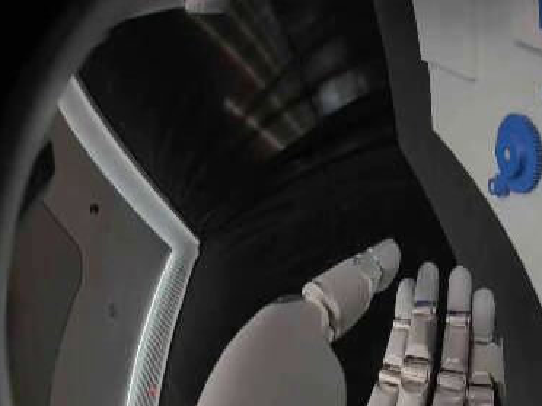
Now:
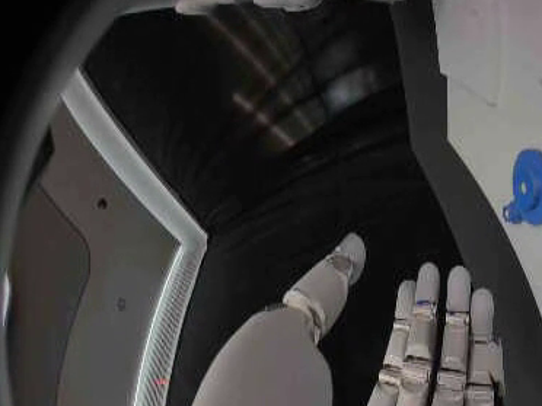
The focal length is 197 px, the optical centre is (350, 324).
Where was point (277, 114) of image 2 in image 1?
[267, 118]
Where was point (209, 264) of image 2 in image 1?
[200, 270]
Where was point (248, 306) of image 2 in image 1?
[238, 310]
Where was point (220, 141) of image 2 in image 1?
[211, 147]
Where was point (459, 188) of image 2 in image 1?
[446, 177]
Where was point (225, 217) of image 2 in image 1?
[216, 223]
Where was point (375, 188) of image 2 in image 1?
[364, 189]
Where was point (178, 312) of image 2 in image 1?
[169, 318]
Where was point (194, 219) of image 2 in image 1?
[185, 224]
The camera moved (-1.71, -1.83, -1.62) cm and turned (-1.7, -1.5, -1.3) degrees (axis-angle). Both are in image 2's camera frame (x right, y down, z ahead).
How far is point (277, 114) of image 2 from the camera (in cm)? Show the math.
In image 1: (267, 118)
Lens distortion: too large to triangulate
Depth by eye: about 81.6 cm
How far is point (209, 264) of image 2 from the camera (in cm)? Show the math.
In image 1: (200, 270)
Lens distortion: too large to triangulate
Depth by eye: about 126.6 cm
